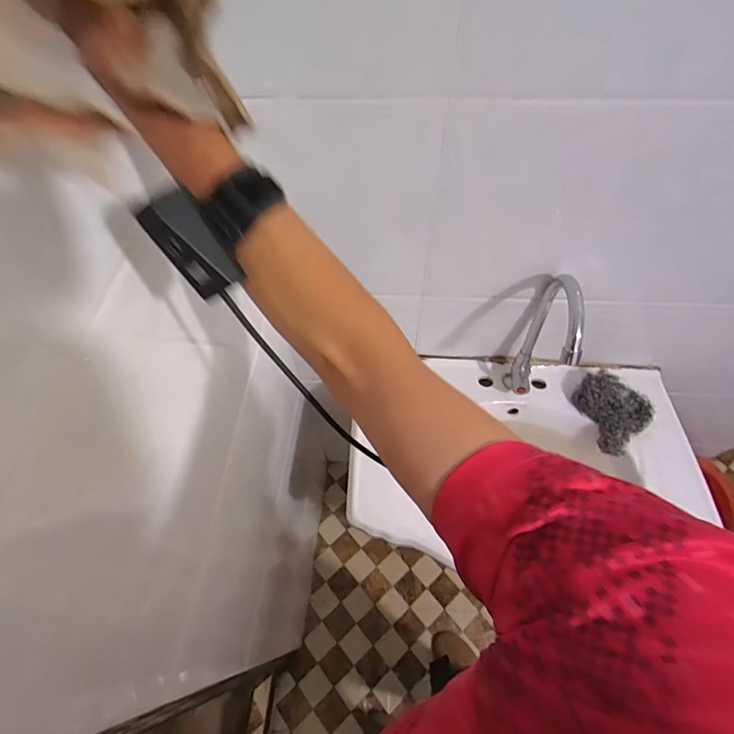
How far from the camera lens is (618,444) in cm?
72.8

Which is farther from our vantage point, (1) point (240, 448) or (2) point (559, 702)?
(1) point (240, 448)

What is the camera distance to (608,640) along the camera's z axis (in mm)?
150

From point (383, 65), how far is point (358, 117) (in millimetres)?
55

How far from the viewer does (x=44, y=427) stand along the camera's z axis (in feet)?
0.863

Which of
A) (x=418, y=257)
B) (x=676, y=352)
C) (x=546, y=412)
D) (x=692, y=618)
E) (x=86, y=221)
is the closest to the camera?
(x=692, y=618)

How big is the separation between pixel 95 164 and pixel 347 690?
1.398m

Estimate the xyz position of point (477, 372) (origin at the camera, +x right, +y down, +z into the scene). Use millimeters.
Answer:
(214, 10, 823)

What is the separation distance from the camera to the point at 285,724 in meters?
1.128

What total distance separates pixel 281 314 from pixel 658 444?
710mm

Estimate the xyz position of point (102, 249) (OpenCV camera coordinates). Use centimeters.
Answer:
(-18.6, -8.3, 29.9)

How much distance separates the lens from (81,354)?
0.952 ft

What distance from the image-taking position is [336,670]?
1199 mm

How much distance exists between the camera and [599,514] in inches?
7.02

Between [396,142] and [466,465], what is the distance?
1.236 feet

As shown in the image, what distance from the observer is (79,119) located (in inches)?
6.70

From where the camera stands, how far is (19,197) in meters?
0.230

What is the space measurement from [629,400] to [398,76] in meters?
0.650

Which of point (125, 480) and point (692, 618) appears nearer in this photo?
point (692, 618)

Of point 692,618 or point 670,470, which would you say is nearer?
point 692,618

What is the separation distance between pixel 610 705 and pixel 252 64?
533 millimetres

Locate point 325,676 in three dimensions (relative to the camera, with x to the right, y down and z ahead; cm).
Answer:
(-11.5, 86.5, 119.0)

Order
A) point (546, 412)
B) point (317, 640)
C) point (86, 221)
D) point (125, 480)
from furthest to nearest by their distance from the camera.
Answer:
point (317, 640) > point (546, 412) > point (125, 480) > point (86, 221)
